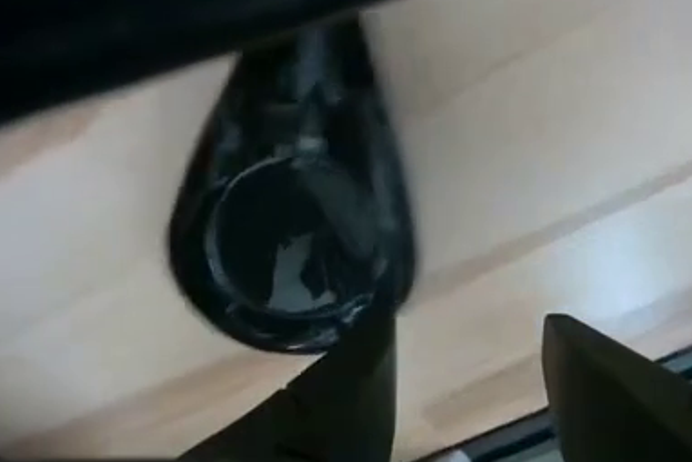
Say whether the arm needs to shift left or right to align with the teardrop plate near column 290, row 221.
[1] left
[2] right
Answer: [1] left
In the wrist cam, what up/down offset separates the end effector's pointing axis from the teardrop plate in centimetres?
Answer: Up by 1.8 cm
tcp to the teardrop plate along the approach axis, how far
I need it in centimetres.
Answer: 1.9 cm
